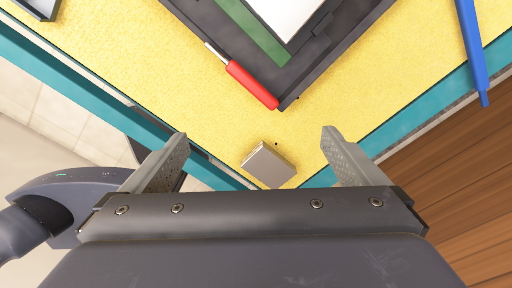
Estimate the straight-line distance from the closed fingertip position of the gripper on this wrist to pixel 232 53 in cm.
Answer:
27.9

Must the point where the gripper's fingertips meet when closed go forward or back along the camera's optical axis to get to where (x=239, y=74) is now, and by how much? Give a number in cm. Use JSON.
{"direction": "forward", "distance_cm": 20.6}

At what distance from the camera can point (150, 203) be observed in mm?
74

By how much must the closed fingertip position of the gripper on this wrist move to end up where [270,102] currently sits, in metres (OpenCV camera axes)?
(0.031, -0.081, 0.232)

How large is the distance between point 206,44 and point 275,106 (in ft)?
0.566

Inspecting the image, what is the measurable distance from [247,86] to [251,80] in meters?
0.014

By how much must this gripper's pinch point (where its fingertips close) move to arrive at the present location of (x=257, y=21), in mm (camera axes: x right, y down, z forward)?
(4, -212, 179)

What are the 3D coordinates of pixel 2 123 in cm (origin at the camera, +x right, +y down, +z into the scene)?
(-166.8, -13.5, 127.8)

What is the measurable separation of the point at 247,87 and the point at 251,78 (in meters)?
0.019

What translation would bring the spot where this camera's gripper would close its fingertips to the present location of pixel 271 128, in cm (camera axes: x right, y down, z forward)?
(4.1, -3.5, 32.9)

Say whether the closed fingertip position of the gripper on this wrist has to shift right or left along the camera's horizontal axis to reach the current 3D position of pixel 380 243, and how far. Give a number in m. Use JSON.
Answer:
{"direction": "right", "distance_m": 0.037}

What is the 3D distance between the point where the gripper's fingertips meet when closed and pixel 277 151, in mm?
368

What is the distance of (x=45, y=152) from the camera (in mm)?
1337

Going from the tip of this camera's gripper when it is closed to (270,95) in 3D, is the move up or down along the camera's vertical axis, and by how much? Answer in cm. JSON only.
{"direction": "up", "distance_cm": 9.4}

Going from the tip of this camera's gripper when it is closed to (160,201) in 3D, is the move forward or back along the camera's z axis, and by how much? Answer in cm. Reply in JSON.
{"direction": "back", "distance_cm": 8.9}

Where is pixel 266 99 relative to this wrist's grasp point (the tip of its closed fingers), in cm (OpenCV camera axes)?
(2.3, -8.6, 22.9)

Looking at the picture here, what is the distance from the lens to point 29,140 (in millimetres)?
1319

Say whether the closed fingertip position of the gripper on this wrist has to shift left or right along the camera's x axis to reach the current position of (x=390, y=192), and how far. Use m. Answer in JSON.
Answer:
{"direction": "right", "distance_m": 0.052}

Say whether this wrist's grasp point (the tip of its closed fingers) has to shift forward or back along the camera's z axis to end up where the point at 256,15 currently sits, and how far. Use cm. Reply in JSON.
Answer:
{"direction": "forward", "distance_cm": 17.1}

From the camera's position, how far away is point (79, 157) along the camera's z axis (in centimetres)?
146.8
